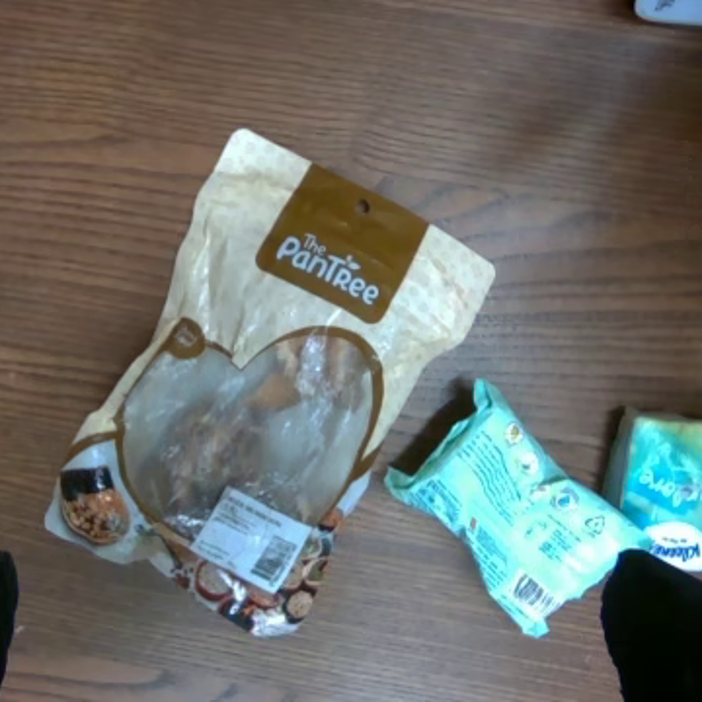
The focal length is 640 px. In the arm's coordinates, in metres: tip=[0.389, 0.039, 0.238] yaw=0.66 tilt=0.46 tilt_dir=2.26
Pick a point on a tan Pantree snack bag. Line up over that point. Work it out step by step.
Tan Pantree snack bag: pixel (328, 291)
Spot straight below the gripper: (307, 421)
Gap right in the picture: about 0.010 m
Gap up in the picture: about 0.063 m
Picture right, in the arm's axes = (cos(yaw), sin(yaw)) = (cos(0.66), sin(0.66)) = (0.790, 0.613)
Picture up, in the arm's axes = (-sin(yaw), cos(yaw)) = (-0.613, 0.790)
Move = gap right * picture right + gap up * picture up = 0.010 * (0.790, 0.613) + 0.063 * (-0.613, 0.790) = (-0.031, 0.056) m
Goal = tip + move = (0.389, 0.039) + (-0.031, 0.056) = (0.358, 0.095) m
Distance to move = sqrt((-0.031)^2 + 0.056^2) = 0.064 m
Lined up already (within 0.02 m)? 0.064 >= 0.02, so no
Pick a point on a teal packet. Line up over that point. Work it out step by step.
Teal packet: pixel (545, 535)
Spot straight below the gripper: (307, 421)
Gap right in the picture: about 0.117 m
Gap up in the picture: about -0.055 m
Picture right, in the arm's axes = (cos(yaw), sin(yaw)) = (cos(0.66), sin(0.66)) = (0.790, 0.613)
Picture up, in the arm's axes = (-sin(yaw), cos(yaw)) = (-0.613, 0.790)
Move = gap right * picture right + gap up * picture up = 0.117 * (0.790, 0.613) + (-0.055) * (-0.613, 0.790) = (0.126, 0.028) m
Goal = tip + move = (0.389, 0.039) + (0.126, 0.028) = (0.515, 0.067) m
Distance to move = sqrt(0.126^2 + 0.028^2) = 0.129 m
Lined up already (within 0.02 m)? 0.129 >= 0.02, so no
